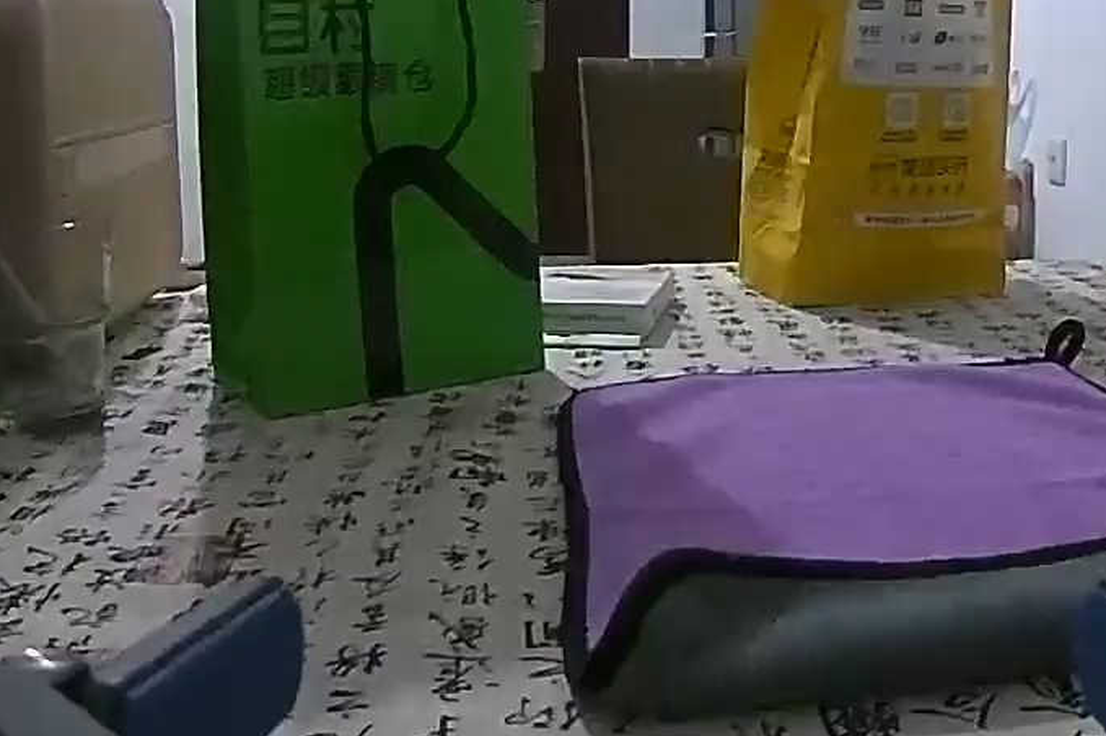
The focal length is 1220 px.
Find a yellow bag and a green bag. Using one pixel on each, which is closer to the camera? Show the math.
Yellow bag: at (877, 57), depth ≈ 81.6 cm
Green bag: at (360, 28), depth ≈ 59.8 cm
Depths: 59.8 < 81.6
Closer to the camera: green bag
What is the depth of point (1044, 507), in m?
0.470
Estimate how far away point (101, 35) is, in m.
0.683
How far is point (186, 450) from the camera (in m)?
0.538
